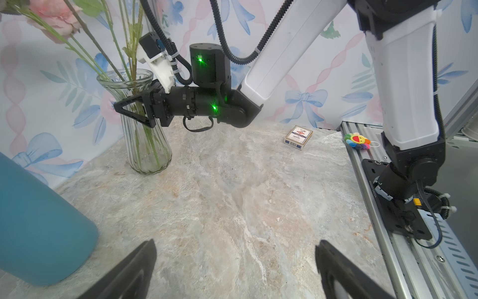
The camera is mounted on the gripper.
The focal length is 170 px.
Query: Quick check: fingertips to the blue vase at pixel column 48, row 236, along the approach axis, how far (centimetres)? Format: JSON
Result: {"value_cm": 10.1}
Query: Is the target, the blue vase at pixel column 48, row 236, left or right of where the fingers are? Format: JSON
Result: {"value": "left"}
